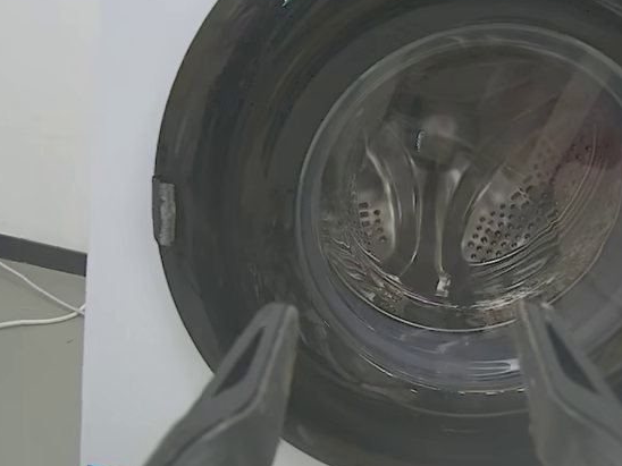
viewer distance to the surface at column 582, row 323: 46.9 centimetres
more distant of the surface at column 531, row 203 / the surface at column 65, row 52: the surface at column 65, row 52
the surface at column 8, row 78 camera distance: 107.7 centimetres
